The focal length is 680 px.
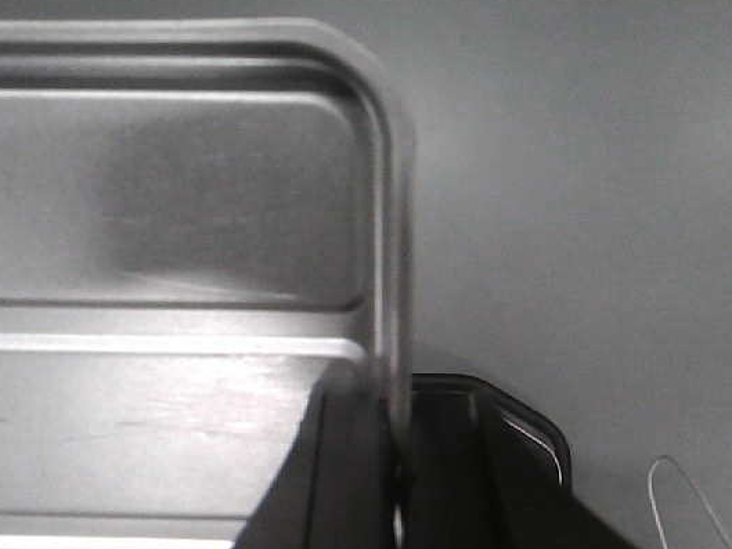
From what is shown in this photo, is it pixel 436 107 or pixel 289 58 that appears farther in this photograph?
pixel 436 107

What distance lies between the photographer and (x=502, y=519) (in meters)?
0.080

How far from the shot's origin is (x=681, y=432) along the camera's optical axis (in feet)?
3.403

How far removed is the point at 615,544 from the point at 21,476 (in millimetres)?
141

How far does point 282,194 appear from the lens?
0.137 m

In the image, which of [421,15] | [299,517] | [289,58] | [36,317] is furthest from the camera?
[421,15]

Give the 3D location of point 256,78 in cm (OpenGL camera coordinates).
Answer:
(-2.0, 3.7, -12.8)

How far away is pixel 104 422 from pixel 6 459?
2.7cm

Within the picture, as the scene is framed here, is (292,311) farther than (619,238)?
No

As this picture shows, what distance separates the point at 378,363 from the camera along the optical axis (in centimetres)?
13.3

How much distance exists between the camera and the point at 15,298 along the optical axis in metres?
0.149

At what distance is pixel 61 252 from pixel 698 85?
3.303 ft

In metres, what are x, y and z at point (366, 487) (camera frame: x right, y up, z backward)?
(0.000, -0.028, -0.090)

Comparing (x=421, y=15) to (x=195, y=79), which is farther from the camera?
(x=421, y=15)

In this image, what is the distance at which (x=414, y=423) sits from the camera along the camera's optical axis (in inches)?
4.25

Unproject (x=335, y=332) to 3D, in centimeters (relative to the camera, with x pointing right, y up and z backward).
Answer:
(-0.6, -1.2, -14.3)

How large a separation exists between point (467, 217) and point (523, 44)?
25.7 centimetres

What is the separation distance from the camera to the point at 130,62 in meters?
0.127

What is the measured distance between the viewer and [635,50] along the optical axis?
3.124 feet

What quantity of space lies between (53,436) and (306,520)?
0.099 metres

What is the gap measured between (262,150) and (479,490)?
77 millimetres

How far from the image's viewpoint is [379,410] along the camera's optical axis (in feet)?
0.372

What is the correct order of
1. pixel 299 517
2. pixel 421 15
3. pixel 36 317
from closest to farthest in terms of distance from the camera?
1. pixel 299 517
2. pixel 36 317
3. pixel 421 15
